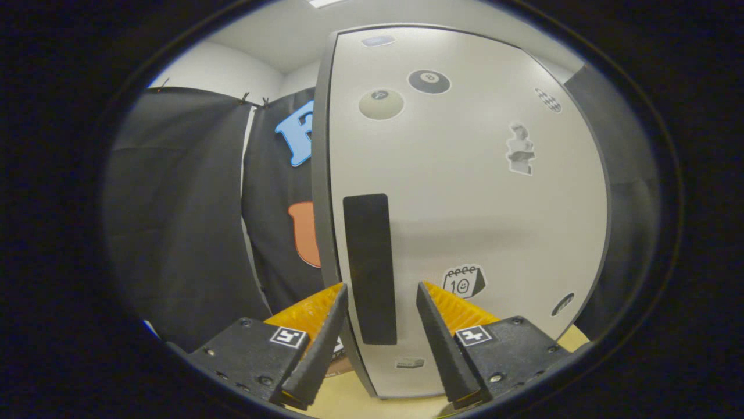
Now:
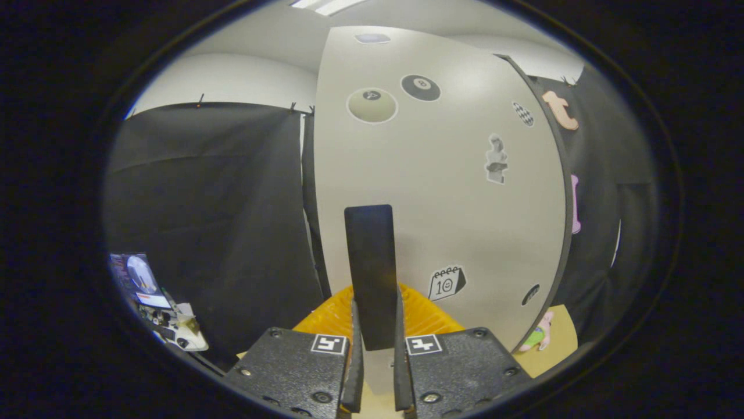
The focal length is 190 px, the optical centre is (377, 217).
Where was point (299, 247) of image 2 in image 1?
[242, 264]
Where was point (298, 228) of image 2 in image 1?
[240, 243]
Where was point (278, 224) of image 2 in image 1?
[219, 237]
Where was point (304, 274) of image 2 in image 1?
[251, 294]
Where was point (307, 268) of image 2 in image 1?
[253, 288]
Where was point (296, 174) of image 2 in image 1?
[239, 180]
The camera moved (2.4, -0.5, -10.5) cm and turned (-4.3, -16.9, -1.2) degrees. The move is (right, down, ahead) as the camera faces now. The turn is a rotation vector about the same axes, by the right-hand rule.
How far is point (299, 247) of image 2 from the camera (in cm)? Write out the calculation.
In image 1: (242, 264)
Lens distortion: too large to triangulate
Depth by eye ≈ 118.3 cm
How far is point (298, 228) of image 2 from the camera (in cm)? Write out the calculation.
In image 1: (240, 243)
Lens distortion: too large to triangulate
Depth by eye ≈ 118.8 cm
